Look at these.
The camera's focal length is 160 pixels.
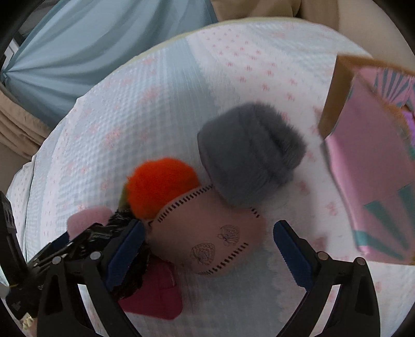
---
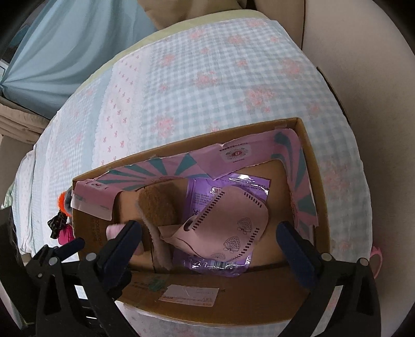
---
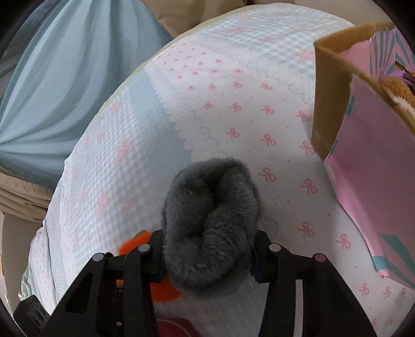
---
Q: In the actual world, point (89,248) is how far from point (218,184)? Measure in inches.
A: Around 13.3 inches
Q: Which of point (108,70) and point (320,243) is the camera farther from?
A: Point (108,70)
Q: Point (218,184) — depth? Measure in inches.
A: Around 3.7 inches
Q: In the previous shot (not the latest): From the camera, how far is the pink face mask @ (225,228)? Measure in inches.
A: Around 6.7 inches
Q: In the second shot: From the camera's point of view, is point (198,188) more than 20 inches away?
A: No
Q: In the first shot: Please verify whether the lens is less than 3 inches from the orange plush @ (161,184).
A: No
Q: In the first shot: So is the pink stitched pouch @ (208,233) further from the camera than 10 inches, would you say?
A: No
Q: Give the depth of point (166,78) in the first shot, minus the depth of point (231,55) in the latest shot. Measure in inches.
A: 2.5 inches
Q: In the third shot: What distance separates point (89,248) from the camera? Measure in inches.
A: Around 9.7 inches
